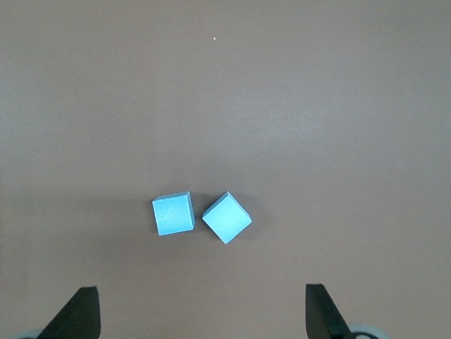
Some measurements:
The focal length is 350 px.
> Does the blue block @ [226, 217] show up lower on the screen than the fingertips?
No
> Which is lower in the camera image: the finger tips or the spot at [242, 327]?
The spot at [242, 327]
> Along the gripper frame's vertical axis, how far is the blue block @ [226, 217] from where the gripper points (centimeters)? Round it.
8 cm down
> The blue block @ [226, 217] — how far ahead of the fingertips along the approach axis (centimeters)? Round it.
43 cm
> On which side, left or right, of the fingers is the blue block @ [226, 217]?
Right
